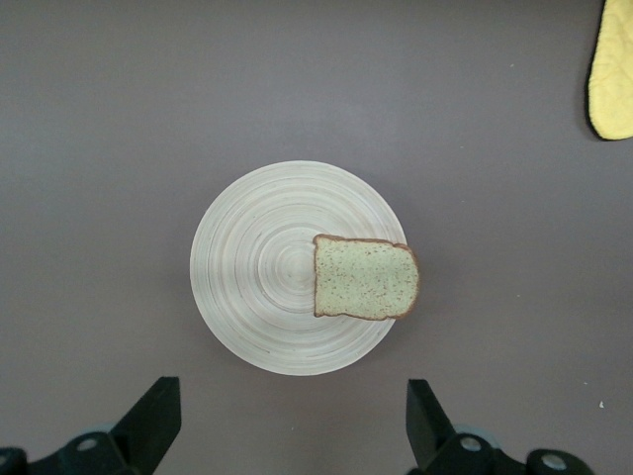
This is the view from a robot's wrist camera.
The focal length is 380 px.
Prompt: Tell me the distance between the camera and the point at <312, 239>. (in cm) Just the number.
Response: 54.7

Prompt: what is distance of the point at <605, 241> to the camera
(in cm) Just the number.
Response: 55.7

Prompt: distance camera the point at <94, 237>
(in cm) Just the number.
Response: 55.3

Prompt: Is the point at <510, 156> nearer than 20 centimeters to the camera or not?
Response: no

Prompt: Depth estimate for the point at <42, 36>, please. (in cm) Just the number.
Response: 51.4

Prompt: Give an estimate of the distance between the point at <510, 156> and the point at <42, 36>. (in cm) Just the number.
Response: 66.6

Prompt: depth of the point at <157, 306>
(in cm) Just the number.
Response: 56.9

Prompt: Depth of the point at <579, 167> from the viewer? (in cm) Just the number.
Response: 54.3

